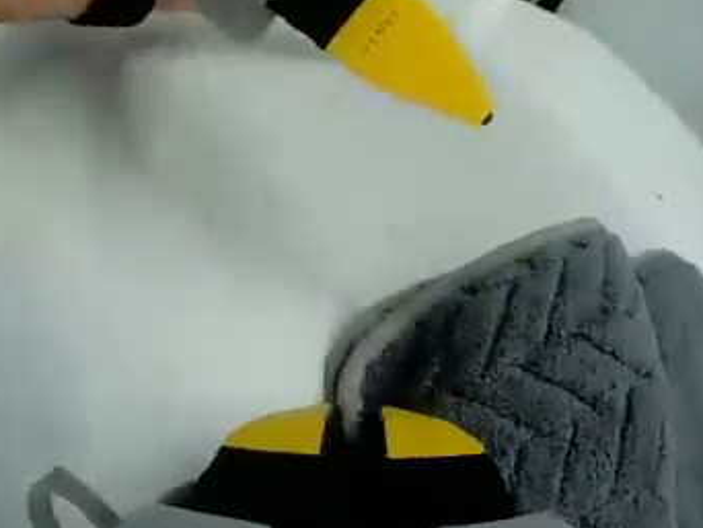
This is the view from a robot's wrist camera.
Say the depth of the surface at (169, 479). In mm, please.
Approximately 97mm.
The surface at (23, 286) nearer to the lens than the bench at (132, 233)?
Yes.
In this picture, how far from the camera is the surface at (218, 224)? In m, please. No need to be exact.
Approximately 0.15m.
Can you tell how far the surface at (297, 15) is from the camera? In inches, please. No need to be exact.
Approximately 4in.
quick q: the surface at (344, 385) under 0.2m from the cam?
Yes.
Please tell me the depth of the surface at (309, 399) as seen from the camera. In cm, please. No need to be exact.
Approximately 13cm.
